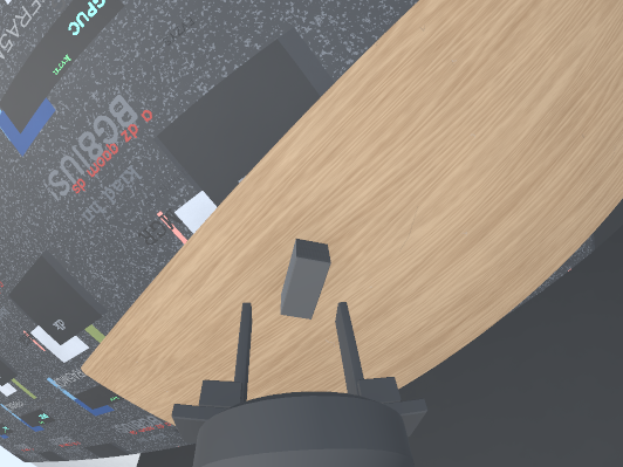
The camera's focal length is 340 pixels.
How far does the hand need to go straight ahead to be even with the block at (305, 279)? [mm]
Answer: 47 millimeters.
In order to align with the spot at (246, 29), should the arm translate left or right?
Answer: Left.
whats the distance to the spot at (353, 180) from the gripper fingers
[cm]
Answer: 9.0 centimeters.
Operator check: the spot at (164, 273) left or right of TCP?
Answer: Left.
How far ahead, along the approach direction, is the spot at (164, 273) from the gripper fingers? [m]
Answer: 0.074 meters.
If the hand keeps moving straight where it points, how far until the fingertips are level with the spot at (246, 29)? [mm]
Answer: 79 millimeters.
